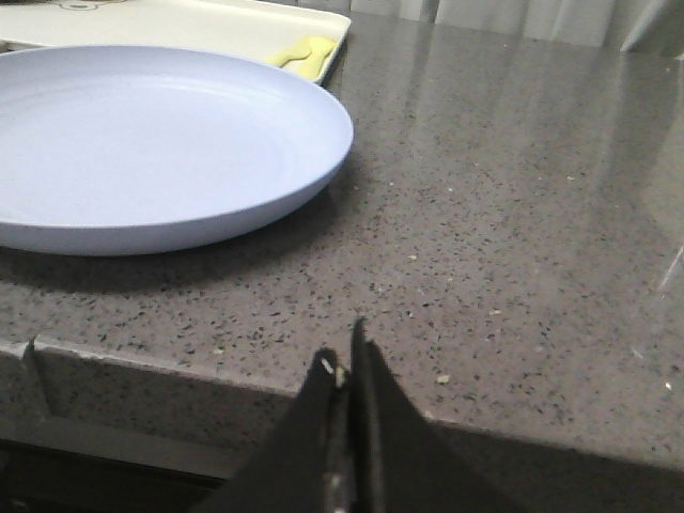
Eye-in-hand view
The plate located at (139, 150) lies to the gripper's left.
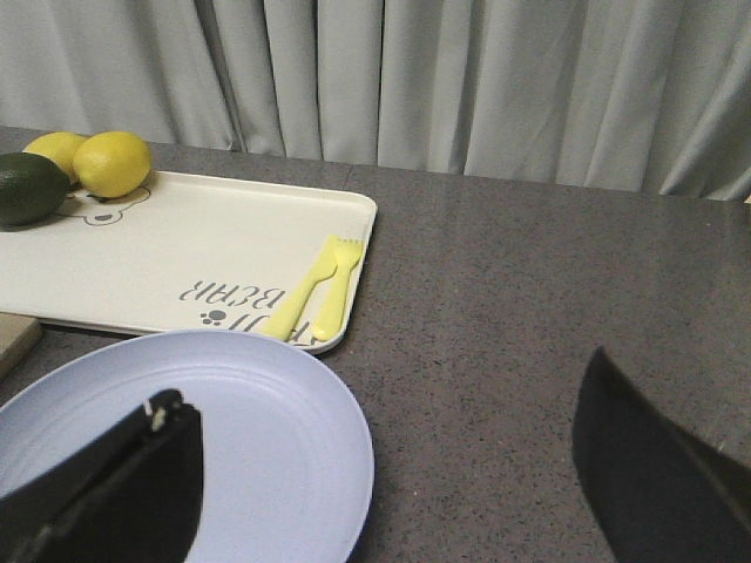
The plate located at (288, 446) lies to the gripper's left.
